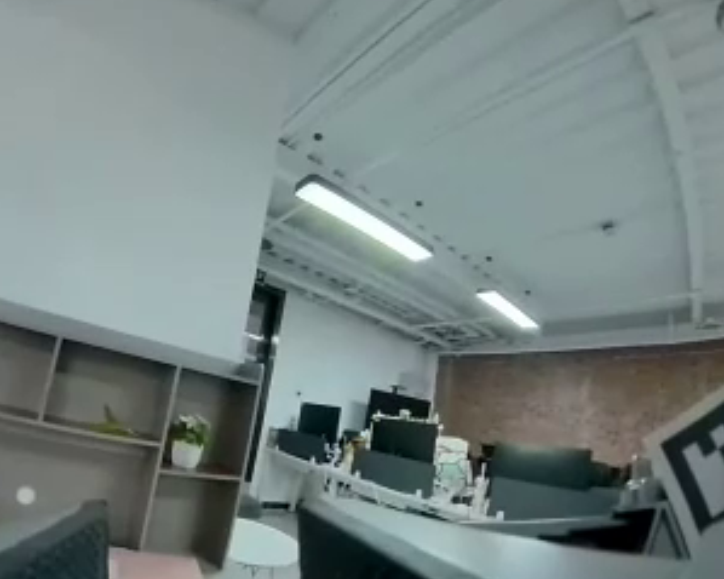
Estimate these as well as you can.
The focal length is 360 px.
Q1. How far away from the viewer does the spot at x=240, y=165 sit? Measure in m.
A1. 1.233

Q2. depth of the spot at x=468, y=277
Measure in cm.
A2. 390.5

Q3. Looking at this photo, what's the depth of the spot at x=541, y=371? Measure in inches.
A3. 201.7

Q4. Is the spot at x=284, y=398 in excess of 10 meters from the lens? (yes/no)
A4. No.

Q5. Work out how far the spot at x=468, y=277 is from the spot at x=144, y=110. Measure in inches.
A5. 135.0

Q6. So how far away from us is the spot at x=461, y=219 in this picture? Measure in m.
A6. 3.151

